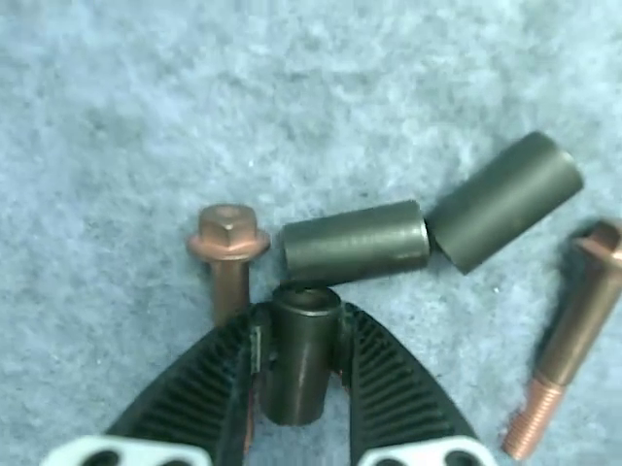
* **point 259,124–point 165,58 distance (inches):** 1.0
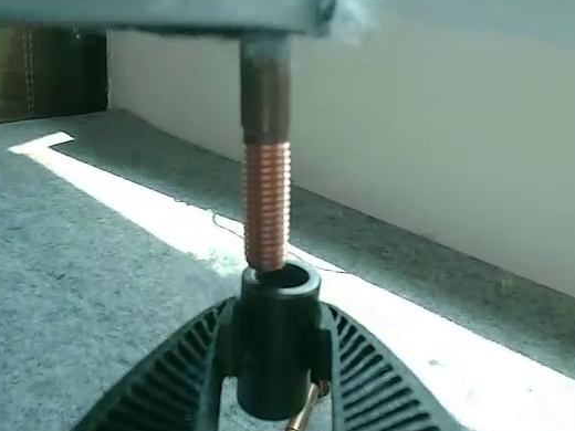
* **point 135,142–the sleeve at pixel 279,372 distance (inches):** 22.8
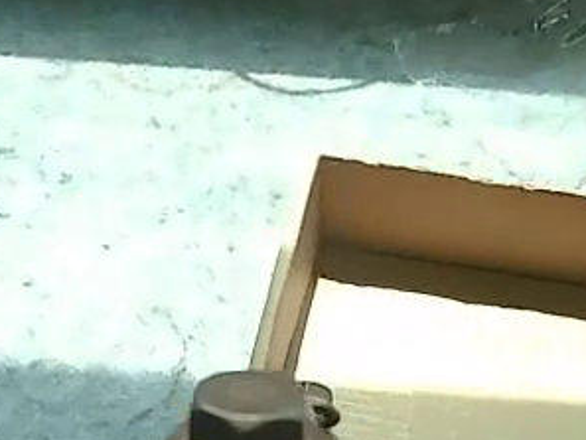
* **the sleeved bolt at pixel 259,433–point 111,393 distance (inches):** 7.3
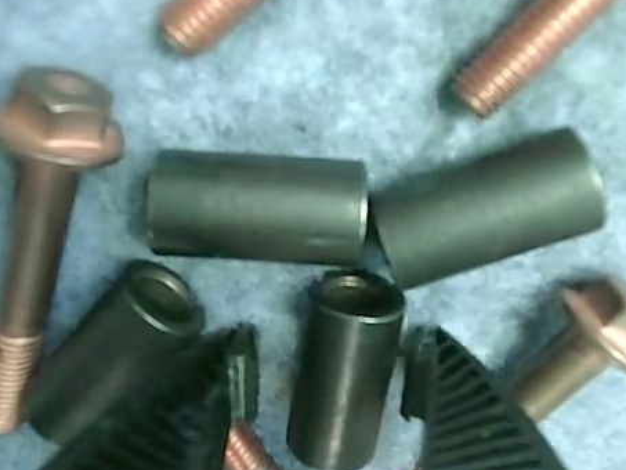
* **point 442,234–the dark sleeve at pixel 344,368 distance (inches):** 1.1
